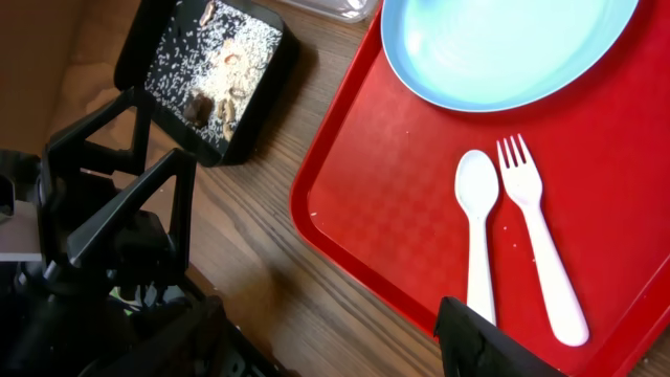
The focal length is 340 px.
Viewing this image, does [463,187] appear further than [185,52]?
No

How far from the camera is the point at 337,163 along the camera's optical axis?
13.78 inches

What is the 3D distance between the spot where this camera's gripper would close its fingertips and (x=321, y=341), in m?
0.283

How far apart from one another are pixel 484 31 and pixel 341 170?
0.177 metres

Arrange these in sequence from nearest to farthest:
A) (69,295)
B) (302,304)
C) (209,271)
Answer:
(69,295), (302,304), (209,271)

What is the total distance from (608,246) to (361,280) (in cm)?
19.3

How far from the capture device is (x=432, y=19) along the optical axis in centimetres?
30.9

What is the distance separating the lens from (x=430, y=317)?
294 mm

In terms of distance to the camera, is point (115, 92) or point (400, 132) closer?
point (400, 132)

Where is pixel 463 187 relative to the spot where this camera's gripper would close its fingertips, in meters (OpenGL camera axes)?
(0.110, 0.035, -0.187)

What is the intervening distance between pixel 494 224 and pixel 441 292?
7.4 cm

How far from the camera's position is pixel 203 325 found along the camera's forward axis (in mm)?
79

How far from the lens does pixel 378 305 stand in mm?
323

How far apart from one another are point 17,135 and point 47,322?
598 millimetres

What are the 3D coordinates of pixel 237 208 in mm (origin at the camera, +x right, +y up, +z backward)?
(-115, -26, -414)

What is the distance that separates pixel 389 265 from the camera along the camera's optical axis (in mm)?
317

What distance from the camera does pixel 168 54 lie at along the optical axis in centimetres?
48.9

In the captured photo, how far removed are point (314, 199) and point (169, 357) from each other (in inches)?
11.77

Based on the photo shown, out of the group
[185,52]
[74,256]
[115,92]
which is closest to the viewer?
[74,256]

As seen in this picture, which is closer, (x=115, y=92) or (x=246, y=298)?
(x=246, y=298)

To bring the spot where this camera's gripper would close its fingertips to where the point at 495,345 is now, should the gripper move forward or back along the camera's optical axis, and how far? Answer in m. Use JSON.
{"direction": "back", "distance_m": 0.030}

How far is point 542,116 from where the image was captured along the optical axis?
10.42 inches

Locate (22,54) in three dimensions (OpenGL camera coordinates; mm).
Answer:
(-535, 230, -583)

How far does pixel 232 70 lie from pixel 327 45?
0.132 meters

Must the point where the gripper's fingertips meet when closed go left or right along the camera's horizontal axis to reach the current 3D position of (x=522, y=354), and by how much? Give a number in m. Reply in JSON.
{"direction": "right", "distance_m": 0.036}

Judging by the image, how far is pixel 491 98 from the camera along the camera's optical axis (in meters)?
0.278

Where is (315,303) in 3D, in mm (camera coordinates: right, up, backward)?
(-17, -121, -355)
